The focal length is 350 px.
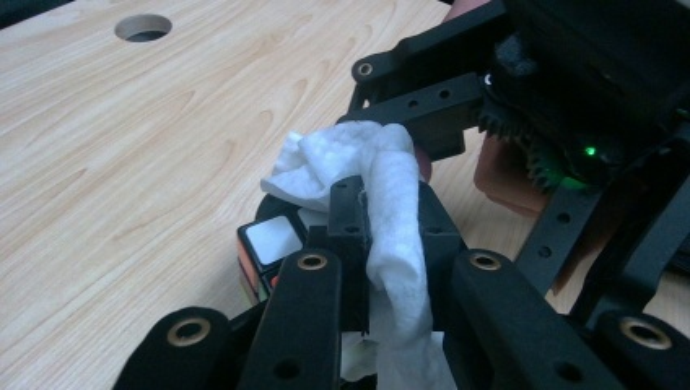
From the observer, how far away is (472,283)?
0.065 metres

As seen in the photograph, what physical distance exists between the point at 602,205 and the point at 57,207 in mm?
273

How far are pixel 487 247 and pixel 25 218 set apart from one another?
279 mm

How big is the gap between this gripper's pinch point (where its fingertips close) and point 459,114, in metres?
0.040

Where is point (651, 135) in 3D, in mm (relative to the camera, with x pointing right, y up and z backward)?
(75, 15, -86)

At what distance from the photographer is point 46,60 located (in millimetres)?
290

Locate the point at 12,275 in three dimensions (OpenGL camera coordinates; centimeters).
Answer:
(-17.7, -4.2, -18.6)

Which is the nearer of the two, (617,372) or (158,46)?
(617,372)

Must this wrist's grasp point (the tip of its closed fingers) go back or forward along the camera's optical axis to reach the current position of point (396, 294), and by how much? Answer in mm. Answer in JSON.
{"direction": "back", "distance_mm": 38}

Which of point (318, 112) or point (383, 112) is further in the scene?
point (318, 112)

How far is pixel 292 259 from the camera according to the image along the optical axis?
7.2cm

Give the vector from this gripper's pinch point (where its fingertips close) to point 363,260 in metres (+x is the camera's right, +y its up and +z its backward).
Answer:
(-0.006, -0.013, 0.033)

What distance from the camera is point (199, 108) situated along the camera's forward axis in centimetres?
27.4

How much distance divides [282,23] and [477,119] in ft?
0.986

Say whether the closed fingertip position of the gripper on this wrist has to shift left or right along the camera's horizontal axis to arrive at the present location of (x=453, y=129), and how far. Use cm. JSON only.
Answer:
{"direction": "right", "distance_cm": 2.8}

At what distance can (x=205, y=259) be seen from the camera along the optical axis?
202mm

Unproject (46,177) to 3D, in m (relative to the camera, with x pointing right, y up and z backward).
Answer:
(-0.191, 0.011, -0.224)

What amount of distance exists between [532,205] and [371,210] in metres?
0.106

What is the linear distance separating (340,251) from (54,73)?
1.079 ft

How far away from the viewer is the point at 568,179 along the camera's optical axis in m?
0.095

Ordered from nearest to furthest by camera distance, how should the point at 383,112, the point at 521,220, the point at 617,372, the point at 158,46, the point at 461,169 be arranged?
the point at 617,372 → the point at 383,112 → the point at 521,220 → the point at 461,169 → the point at 158,46

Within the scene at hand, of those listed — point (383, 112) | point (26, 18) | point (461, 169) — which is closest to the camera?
point (383, 112)

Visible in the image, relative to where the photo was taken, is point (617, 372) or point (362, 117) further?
point (362, 117)

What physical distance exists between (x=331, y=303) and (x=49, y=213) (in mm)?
230

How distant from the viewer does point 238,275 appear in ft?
0.649

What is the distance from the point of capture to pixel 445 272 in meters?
0.078

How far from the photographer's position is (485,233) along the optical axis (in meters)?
0.229
